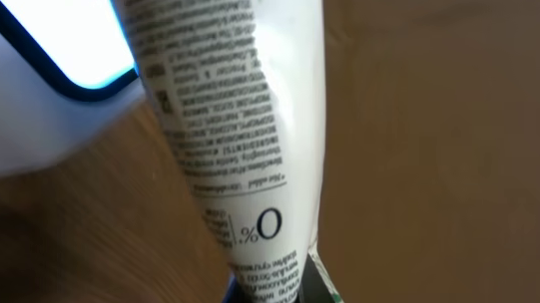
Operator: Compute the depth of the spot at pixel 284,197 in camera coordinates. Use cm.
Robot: 6 cm
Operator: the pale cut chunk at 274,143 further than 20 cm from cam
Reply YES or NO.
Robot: no pale cut chunk in this image
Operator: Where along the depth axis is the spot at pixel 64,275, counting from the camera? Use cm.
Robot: 17 cm
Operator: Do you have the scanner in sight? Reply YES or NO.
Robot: YES
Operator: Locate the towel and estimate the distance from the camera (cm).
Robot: no towel in this image
